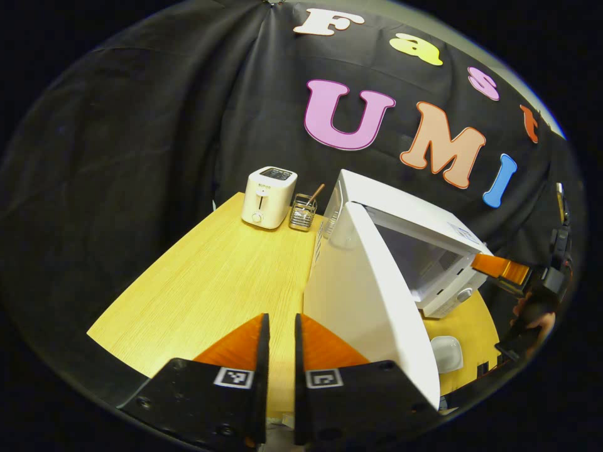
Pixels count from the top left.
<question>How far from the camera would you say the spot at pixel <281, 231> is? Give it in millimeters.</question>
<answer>598 millimeters or so.</answer>
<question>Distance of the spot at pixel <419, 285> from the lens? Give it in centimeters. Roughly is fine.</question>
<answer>Around 43 centimeters.</answer>
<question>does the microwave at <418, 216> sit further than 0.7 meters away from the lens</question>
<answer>No.</answer>
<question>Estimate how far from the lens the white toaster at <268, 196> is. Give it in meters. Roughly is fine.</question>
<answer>Roughly 0.53 meters from the viewpoint.</answer>
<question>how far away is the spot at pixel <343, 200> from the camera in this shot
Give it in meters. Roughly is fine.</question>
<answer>That's 0.34 meters.</answer>
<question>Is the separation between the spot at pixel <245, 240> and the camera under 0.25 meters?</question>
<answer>No.</answer>
